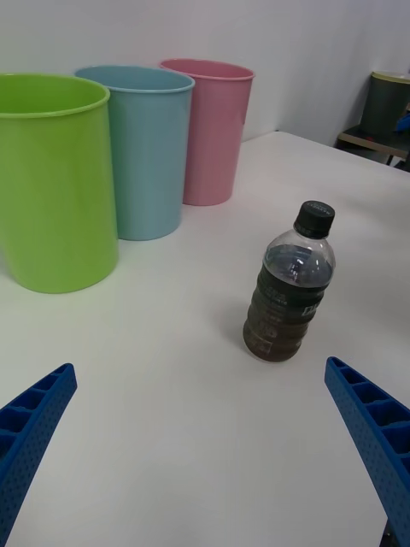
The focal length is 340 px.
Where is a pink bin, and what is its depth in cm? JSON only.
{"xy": [209, 128], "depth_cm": 55.2}
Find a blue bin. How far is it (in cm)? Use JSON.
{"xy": [147, 149], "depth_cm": 44.7}
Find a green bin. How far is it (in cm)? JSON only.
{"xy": [54, 184], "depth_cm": 34.3}
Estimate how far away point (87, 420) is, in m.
0.32
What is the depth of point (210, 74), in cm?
63.2
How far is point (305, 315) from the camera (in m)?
0.33
